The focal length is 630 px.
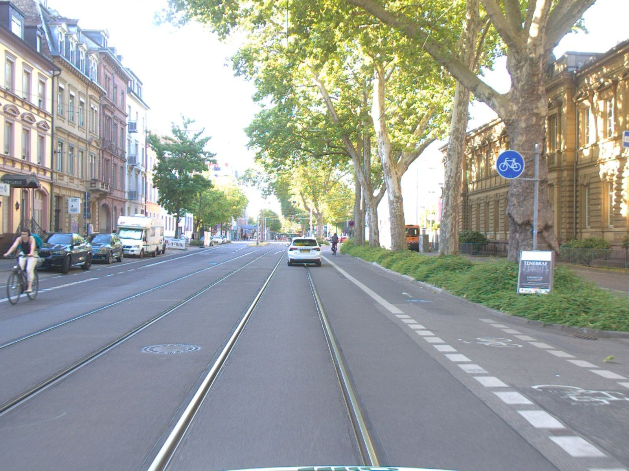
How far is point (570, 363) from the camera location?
8020 millimetres

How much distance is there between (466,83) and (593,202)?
68.9 ft

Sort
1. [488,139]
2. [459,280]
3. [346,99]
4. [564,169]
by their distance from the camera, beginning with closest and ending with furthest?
[459,280]
[564,169]
[346,99]
[488,139]

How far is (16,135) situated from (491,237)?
3533 centimetres

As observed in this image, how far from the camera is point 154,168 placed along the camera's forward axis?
218ft

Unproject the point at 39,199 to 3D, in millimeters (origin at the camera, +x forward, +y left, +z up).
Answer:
(42097, 18266, 2279)

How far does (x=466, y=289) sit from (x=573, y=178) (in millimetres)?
23182

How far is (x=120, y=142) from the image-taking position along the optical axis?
61.8 metres

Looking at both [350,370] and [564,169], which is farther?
[564,169]

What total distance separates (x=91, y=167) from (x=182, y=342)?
153 feet

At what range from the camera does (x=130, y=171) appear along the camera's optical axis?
217 ft

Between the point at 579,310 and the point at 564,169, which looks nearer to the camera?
the point at 579,310

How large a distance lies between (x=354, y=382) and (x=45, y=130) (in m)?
40.3

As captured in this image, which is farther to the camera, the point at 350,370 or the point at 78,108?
the point at 78,108

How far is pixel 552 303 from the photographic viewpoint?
39.4 ft

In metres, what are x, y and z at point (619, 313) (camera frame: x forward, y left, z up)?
(11.26, -5.40, -1.32)

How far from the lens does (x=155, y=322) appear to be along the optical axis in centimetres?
1108

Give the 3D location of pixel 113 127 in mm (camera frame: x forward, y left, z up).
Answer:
(58554, 18574, 9526)

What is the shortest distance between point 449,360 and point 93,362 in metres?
4.33

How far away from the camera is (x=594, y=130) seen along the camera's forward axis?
1350 inches

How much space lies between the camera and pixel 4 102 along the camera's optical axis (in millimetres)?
36055

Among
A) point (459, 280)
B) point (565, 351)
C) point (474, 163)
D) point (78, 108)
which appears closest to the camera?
point (565, 351)

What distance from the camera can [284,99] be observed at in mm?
52486
